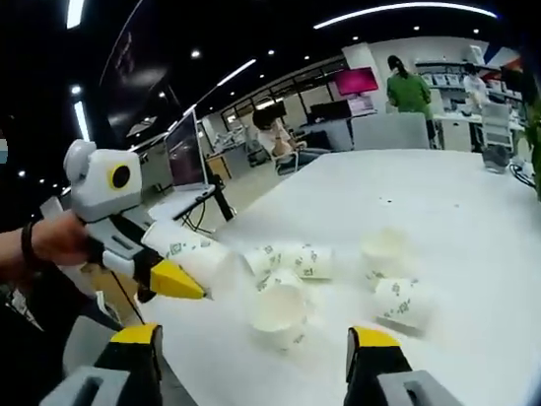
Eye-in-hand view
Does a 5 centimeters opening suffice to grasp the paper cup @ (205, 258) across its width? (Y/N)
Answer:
Y
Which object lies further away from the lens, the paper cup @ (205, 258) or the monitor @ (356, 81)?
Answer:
The monitor
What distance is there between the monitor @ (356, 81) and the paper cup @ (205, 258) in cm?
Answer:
298.9 centimeters
